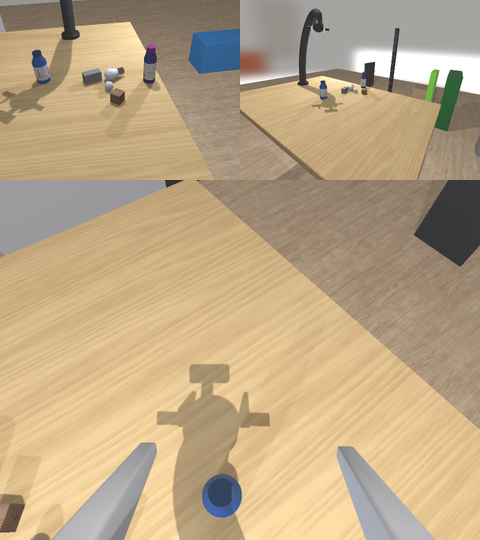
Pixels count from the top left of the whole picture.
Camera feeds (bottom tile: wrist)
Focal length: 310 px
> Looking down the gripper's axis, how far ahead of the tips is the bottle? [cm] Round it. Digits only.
19
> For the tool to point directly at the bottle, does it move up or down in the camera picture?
down
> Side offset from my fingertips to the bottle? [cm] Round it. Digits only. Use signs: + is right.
-3
